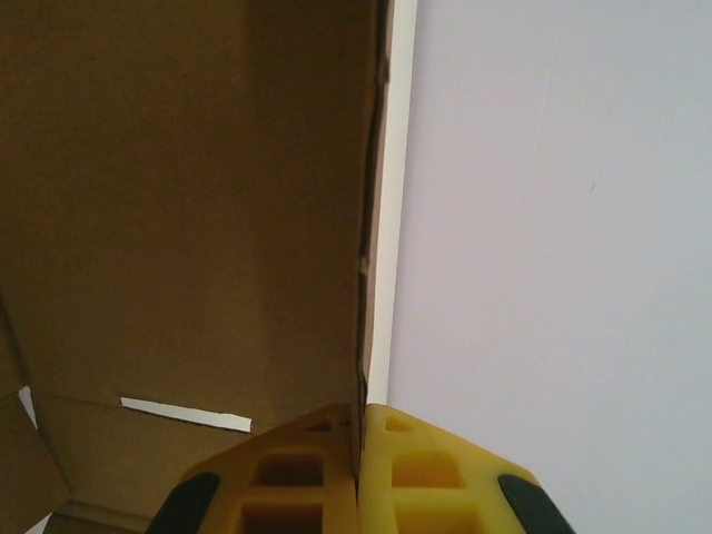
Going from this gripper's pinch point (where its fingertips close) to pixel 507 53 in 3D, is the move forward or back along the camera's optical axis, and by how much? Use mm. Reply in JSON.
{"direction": "forward", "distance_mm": 279}

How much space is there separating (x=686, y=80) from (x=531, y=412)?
1.209 feet

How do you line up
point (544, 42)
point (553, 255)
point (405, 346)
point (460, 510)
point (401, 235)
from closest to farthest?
point (460, 510) < point (544, 42) < point (553, 255) < point (401, 235) < point (405, 346)

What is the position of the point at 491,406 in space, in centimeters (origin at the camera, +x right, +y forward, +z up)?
(16.3, 53.3, -17.3)

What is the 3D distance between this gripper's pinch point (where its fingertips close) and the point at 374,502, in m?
0.036

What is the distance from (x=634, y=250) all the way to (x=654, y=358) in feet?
0.393

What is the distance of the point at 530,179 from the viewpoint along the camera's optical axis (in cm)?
40.7

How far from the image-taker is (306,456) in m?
0.072

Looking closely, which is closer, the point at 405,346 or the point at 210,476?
the point at 210,476

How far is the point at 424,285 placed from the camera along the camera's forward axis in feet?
1.644

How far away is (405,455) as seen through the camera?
2.82 inches

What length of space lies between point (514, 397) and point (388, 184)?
300 mm

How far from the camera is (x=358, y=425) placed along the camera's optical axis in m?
0.078

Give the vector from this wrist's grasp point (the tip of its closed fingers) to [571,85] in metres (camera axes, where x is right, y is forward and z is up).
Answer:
(0.178, 0.269, 0.188)

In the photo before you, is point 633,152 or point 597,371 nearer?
point 633,152

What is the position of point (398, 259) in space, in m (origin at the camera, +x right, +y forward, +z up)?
(0.046, 0.500, 0.007)

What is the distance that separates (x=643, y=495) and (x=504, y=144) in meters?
0.440

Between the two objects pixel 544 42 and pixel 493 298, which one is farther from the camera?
pixel 493 298

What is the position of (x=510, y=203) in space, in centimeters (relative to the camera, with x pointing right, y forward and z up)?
(14.8, 42.4, 6.2)

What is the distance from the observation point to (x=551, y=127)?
38.2 centimetres

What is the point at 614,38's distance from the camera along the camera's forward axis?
0.339 m

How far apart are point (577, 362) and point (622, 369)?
4.2cm

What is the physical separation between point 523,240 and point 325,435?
1.313 feet

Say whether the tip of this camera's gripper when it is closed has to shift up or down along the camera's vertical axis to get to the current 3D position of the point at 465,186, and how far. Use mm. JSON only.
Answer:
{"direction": "up", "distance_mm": 116}

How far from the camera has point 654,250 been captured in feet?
1.289

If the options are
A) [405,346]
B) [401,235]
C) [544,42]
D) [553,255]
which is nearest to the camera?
[544,42]

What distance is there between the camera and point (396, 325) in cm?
53.8
